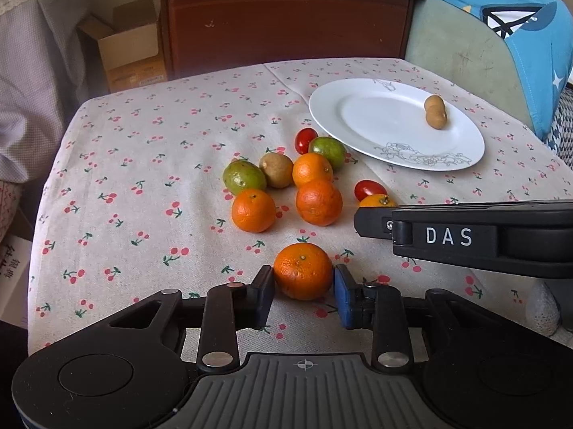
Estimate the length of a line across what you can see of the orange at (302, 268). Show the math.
Physical size: about 3.0 cm
Edges: (302, 242), (302, 300)
Apparent size = 300 - 242 = 58 px
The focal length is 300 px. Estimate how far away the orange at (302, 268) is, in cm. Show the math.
Depth = focal length * physical size / apparent size = 300 * 3.0 / 58 = 15.5 cm
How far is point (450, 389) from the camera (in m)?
0.047
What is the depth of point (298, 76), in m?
0.407
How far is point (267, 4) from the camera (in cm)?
39.2
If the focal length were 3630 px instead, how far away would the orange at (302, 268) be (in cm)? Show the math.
Depth = focal length * physical size / apparent size = 3630 * 3.0 / 58 = 187.8 cm
